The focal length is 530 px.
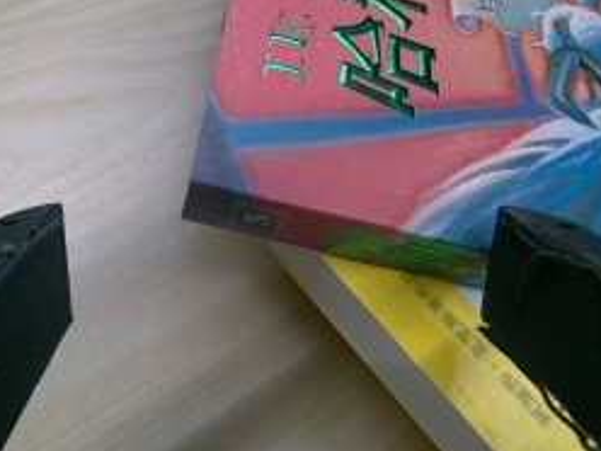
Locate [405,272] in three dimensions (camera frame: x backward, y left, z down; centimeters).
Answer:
(-10.5, -2.0, 0.9)

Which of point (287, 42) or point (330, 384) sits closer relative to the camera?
point (287, 42)

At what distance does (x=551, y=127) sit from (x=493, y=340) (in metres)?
0.046

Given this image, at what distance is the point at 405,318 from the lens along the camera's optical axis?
0.333ft

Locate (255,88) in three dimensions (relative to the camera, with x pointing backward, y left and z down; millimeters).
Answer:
(-95, 8, -25)

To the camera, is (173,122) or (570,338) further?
(173,122)

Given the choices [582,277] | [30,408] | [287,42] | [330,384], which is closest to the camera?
[582,277]

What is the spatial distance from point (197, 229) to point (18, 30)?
9.8 centimetres

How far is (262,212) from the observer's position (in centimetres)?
9.2

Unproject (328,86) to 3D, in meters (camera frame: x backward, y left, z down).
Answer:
(-0.099, -0.005, -0.026)

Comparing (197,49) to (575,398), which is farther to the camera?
(197,49)

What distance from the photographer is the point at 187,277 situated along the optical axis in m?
0.152

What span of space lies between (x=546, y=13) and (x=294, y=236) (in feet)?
0.286

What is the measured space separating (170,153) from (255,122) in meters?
0.085

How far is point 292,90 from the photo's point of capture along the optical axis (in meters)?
0.097

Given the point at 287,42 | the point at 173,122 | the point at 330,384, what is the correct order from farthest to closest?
1. the point at 173,122
2. the point at 330,384
3. the point at 287,42

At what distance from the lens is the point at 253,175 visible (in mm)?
89

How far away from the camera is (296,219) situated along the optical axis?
9.3cm

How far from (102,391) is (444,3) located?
0.124 meters

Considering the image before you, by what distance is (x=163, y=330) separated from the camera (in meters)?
0.143

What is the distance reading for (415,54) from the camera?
0.108m

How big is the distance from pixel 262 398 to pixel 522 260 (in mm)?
85

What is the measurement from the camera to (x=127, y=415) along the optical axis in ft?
0.428
